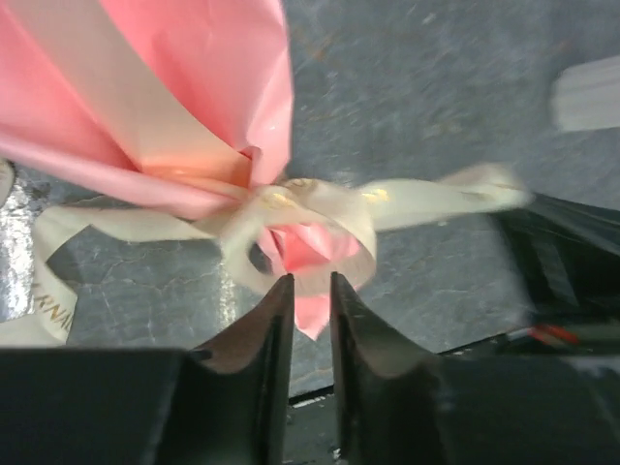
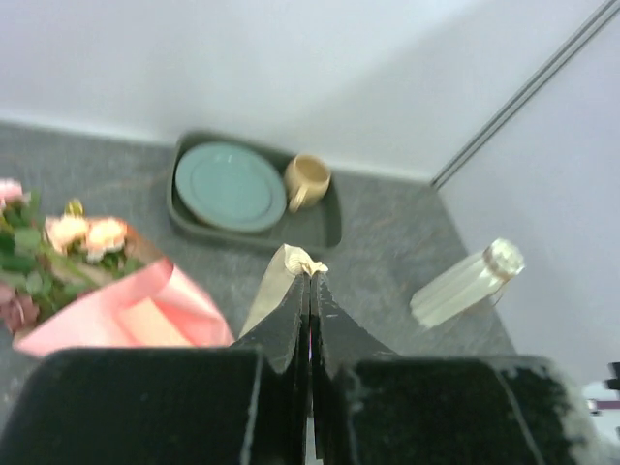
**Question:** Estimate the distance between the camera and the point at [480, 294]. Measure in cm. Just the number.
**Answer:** 69.3

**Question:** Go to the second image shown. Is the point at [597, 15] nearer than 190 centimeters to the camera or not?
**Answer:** Yes.

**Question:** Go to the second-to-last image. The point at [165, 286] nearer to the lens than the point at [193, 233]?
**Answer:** No.

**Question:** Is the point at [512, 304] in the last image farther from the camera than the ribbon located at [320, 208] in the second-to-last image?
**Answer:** Yes.

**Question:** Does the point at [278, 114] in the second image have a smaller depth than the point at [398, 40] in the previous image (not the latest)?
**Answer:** No.

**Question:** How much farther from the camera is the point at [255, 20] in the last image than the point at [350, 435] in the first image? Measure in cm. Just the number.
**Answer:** 55.5

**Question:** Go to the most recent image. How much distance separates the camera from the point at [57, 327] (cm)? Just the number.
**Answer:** 46.4

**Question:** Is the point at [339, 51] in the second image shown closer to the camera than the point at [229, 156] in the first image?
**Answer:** No.

